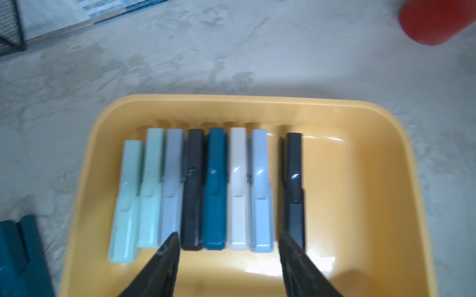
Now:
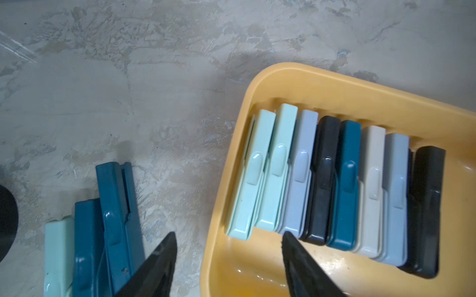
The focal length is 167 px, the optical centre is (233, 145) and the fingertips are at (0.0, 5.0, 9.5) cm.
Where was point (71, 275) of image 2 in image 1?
out of view
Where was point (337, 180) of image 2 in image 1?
[204, 187]
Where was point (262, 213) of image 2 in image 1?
[139, 234]
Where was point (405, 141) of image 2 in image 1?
[264, 135]
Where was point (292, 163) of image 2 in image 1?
[163, 181]
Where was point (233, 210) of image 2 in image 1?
[112, 239]
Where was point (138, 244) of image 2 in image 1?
[44, 289]
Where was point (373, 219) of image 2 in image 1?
[239, 214]
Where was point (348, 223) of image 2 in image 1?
[217, 224]
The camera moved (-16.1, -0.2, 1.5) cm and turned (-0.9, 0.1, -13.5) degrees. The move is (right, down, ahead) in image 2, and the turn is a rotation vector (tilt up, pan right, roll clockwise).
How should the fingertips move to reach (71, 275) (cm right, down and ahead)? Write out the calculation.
Match in image 1: out of view, so can't triangulate
Depth ≈ 17.3 cm
Right of the camera ≈ -16.8 cm
Down from the camera ≈ 12.8 cm
From the fingertips = (right, down, depth) − fingertips = (-16.8, 12.8, 17.3) − (0.0, 5.0, 9.5) = (-16.8, 7.8, 7.8) cm
Between the fingers? no
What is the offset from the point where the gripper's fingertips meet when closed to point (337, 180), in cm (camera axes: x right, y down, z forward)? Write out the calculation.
Match in image 1: (204, 187)
Lens distortion: small
Corrected for the turn = (204, 187) rotated by (0.9, -0.1, 13.5) degrees = (195, 176)
Disparity in x = 195 − 337 = -142 px
Pixels from centre = 195 − 233 = -38 px
Depth = (focal length × move right − pixels from centre × move ahead) / disparity = (167 × (-16.1) − (-38) × 1.5) / (-142) = (-2688.7 − (-57)) / (-142) = -2631.7 / (-142) = 18.5 cm
Right of the camera ≈ 11.7 cm
Down from the camera ≈ 3.7 cm
From the fingertips = (right, down, depth) − fingertips = (11.7, 3.7, 18.5) − (0.0, 5.0, 9.5) = (11.7, -1.3, 9.0) cm
Between the fingers? no
